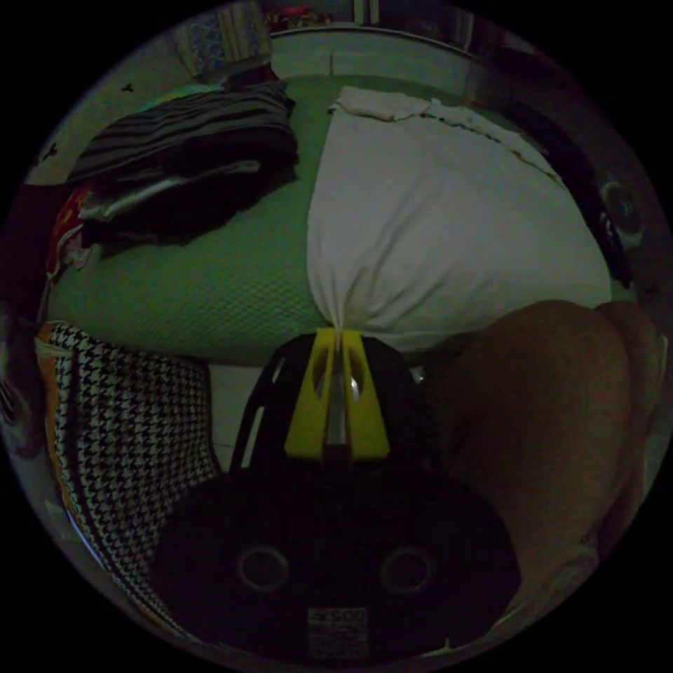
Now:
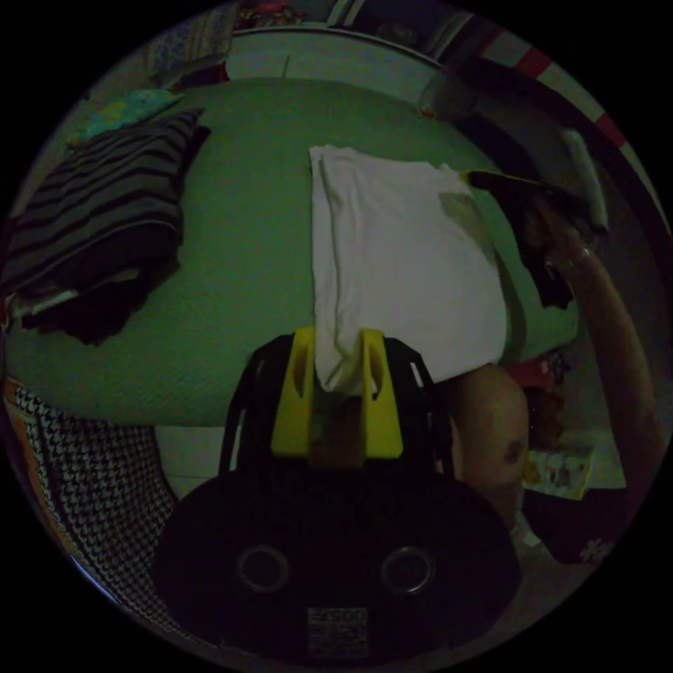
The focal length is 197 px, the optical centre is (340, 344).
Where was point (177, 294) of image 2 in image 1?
[294, 198]
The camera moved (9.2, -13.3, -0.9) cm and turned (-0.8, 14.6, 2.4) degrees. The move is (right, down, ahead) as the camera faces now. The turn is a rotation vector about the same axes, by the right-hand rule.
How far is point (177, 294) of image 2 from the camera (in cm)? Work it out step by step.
Same point in image 1: (294, 198)
Lens distortion: too large to triangulate
Estimated depth ≈ 20.7 cm
